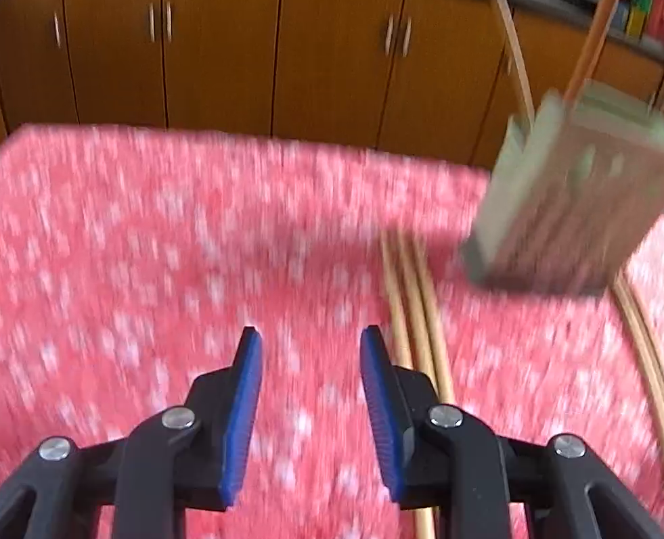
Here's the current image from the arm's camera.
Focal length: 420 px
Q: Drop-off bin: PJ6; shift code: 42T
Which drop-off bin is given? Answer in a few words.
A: Bin PJ6
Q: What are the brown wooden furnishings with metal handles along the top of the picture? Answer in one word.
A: Cabinets
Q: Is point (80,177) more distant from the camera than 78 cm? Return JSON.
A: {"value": false}
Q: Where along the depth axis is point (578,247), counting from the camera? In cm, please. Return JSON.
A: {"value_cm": 25.4}
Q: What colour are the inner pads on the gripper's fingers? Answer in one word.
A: Blue
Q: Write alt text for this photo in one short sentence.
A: A robot gripper reaches over a red and white patterned surface with thin wooden sticks and a pale green container.
